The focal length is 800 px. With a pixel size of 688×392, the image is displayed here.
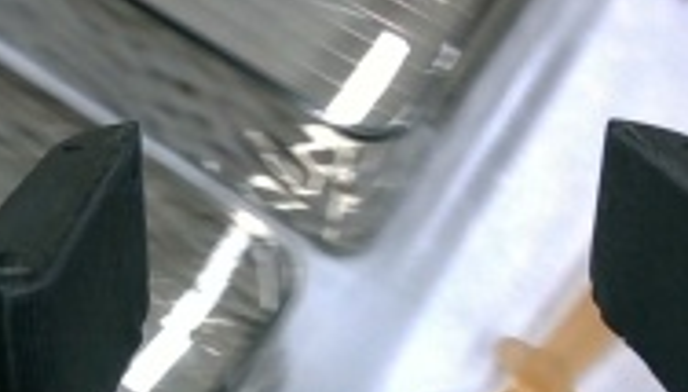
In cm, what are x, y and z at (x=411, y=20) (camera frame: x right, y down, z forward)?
(2.3, -6.1, 27.5)

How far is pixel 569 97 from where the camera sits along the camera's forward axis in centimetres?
26.7

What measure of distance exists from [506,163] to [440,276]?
0.045m

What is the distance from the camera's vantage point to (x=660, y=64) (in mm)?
276

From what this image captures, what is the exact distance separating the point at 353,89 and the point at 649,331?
17.7 cm

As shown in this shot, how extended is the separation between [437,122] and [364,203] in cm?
6.2

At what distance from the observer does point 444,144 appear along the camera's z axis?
0.256 metres

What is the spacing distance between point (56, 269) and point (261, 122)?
12.2 centimetres

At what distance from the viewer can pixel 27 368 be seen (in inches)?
2.66

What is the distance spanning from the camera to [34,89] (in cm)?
17.1

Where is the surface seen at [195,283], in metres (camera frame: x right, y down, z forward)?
(-0.043, 0.025, 0.230)

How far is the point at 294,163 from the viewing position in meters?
0.197

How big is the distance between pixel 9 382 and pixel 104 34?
0.151 metres

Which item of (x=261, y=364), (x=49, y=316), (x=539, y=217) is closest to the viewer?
(x=49, y=316)

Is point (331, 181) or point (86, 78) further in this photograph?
point (86, 78)

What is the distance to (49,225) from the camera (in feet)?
0.244

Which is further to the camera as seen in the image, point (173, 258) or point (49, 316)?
point (173, 258)

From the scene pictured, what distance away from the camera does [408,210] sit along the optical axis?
0.806 ft

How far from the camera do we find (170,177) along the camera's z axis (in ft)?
0.795

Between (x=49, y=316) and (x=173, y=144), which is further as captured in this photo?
(x=173, y=144)

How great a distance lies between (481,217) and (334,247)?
0.152 feet

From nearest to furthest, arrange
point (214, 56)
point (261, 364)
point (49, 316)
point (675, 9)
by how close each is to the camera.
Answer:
point (49, 316)
point (214, 56)
point (261, 364)
point (675, 9)

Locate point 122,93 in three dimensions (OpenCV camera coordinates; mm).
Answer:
(-65, -30, 230)
